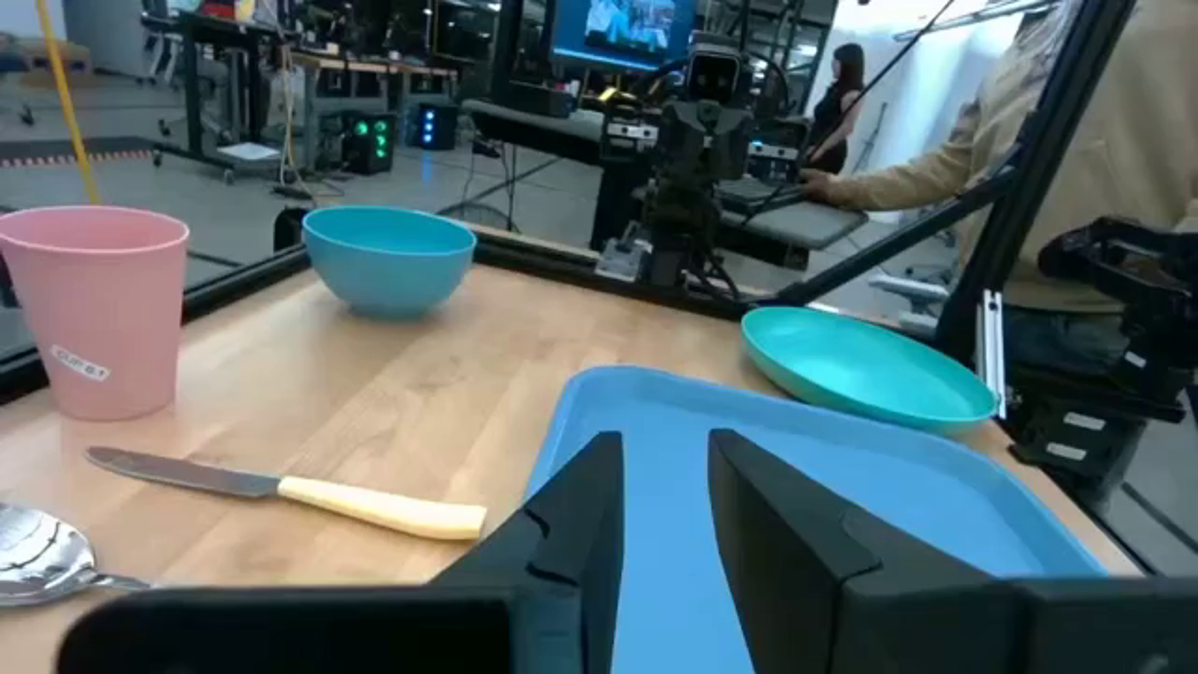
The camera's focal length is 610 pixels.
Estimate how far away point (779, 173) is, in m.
0.578
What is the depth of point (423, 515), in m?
0.311
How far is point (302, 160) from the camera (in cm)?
372.3
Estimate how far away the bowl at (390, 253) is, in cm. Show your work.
Actual size ≈ 13.3 cm
Edges: (309, 257), (468, 267)
Size in pixels = sqrt((468 - 309)^2 + (267 - 257)^2) = 159 px
Depth = focal length * actual size / size in pixels = 610 * 13.3 / 159 = 51.0 cm
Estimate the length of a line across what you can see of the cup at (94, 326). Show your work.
Actual size ≈ 12.4 cm
Edges: (94, 205), (94, 420)
Size in pixels = 420 - 205 = 215 px
